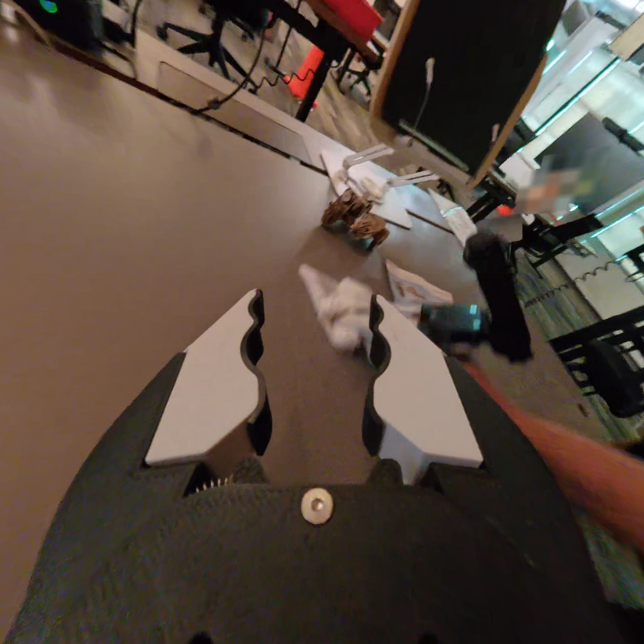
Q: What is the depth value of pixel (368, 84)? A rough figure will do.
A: about 414 cm
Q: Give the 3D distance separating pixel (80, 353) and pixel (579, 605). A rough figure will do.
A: about 25 cm
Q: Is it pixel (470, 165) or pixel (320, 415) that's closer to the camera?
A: pixel (320, 415)
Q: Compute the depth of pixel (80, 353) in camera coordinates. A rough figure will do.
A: about 18 cm
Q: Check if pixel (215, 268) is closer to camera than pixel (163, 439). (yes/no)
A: no
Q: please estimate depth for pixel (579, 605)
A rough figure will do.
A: about 4 cm
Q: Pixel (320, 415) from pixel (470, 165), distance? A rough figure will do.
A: about 55 cm
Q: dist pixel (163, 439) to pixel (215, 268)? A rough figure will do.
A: about 24 cm
